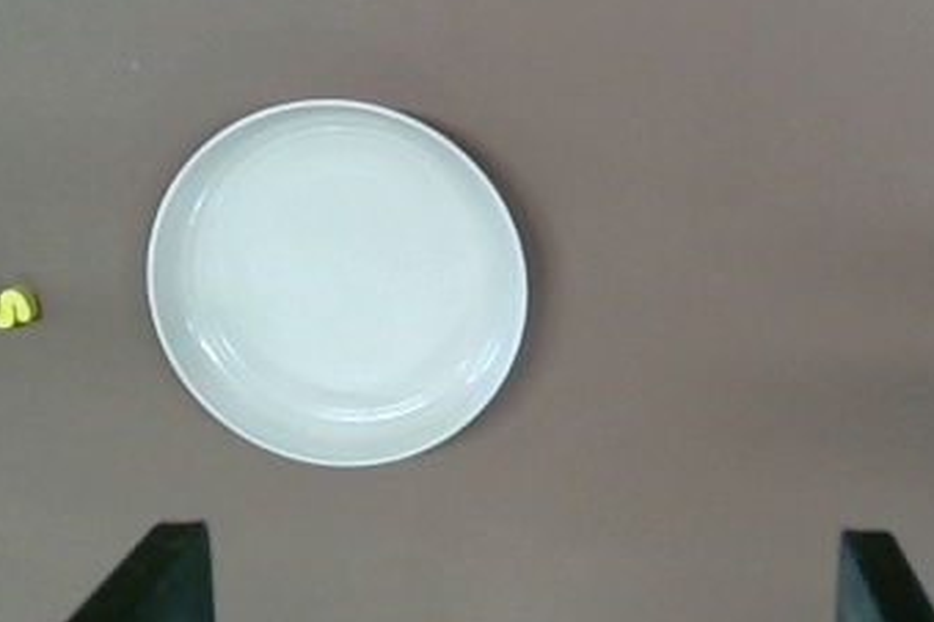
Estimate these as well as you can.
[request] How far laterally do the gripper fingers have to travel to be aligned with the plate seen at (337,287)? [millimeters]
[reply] 130 millimeters left
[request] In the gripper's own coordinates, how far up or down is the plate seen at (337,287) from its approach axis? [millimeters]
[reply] 54 millimeters down
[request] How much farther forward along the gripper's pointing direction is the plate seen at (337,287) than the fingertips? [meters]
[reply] roughly 0.412 meters
